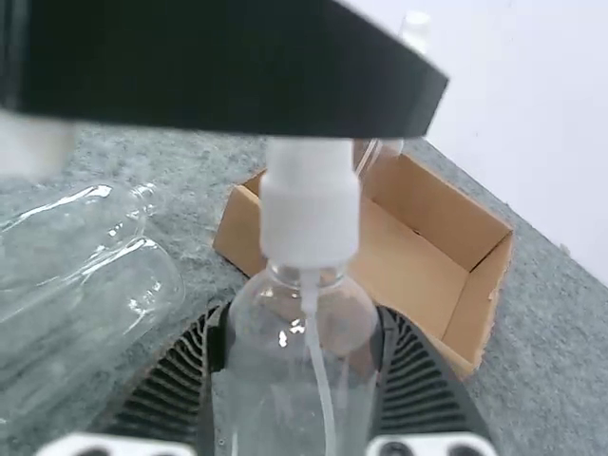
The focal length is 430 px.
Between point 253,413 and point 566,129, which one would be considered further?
point 566,129

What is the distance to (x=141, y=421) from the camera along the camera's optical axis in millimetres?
84

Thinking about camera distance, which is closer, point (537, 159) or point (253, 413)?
point (253, 413)

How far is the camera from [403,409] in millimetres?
87

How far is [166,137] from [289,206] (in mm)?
270

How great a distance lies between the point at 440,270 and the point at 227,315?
25.6 centimetres

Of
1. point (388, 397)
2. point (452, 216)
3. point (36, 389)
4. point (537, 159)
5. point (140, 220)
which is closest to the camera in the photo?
point (388, 397)

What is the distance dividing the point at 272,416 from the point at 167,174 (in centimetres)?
22.7

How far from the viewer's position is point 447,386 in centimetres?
9.3

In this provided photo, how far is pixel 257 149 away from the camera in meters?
0.364

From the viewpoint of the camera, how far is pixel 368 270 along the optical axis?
314 millimetres

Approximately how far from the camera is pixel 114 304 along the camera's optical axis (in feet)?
0.739

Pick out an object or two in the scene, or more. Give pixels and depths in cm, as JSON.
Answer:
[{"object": "held bottle", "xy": [286, 327], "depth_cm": 10.8}]

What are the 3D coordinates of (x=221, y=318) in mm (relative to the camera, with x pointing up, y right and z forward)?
(-26, -26, 122)

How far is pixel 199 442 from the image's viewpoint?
0.273 ft

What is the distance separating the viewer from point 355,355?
0.364ft

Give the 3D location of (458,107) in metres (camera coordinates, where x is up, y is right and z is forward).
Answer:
(0.129, 0.155, 0.459)

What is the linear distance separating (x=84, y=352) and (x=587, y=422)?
326 millimetres
